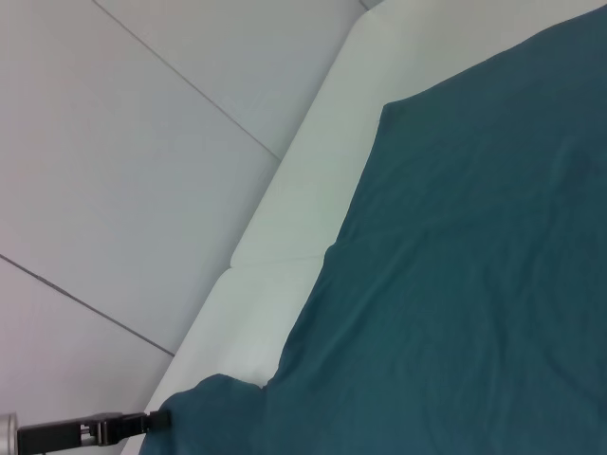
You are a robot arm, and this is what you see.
Query: Give the depth of the surface at (368, 256) relative to the camera. No need to be exact. Tell me briefly.
Result: 624 mm.
Query: Which object, the surface at (512, 18) or the surface at (64, 219), has more distance to the camera? Answer in a sentence.
Result: The surface at (64, 219) is the more distant one.
Query: For this image, is the surface at (247, 398) less than 300 mm away from the camera? Return a boolean.
Result: false
Query: The surface at (299, 268) is how far from the surface at (64, 219)? No need to be exact. Tell me briefly.
Result: Around 341 mm, point to point.
Query: Depth reading at the surface at (299, 268)? No need to be exact. Tell me briefly.
Result: About 727 mm.
Query: What distance is the surface at (27, 18) from the camera at? No need to be exact. Answer in a sentence.
Result: I'd say 780 mm.
